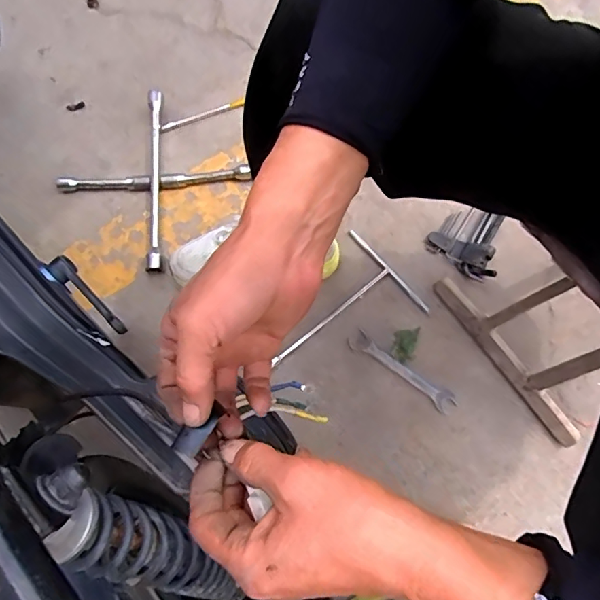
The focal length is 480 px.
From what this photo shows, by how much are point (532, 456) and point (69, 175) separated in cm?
89.8

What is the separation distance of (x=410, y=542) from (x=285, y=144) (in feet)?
0.742

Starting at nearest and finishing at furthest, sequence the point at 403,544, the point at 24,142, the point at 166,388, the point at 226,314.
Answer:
1. the point at 403,544
2. the point at 226,314
3. the point at 166,388
4. the point at 24,142

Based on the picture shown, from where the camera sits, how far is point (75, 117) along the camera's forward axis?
919 millimetres

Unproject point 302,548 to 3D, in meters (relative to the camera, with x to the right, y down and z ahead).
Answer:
(0.001, 0.121, 0.236)

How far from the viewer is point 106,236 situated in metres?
0.841

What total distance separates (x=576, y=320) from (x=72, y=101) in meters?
0.984

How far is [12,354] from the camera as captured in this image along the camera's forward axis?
16.45 inches

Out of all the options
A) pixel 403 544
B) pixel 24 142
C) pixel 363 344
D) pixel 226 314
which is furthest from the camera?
pixel 24 142

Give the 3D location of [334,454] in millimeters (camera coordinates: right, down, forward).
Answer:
(53, 238, 742)

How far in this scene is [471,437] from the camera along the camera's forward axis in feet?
2.412

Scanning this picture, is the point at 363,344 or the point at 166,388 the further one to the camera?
the point at 363,344

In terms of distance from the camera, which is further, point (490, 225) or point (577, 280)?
point (490, 225)

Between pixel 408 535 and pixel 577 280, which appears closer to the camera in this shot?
pixel 408 535

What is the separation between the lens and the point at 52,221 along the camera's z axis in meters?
0.828

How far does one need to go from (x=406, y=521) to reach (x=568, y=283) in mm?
555

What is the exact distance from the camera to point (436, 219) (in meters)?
0.858

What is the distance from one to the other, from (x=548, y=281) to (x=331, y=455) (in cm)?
46.4

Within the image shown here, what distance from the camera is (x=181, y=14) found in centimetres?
100.6

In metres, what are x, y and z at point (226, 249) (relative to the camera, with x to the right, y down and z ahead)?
(-0.042, -0.029, 0.278)

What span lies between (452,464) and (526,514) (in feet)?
0.384

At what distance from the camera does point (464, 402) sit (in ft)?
2.501

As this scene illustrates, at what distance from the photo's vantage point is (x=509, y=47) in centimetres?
39.9
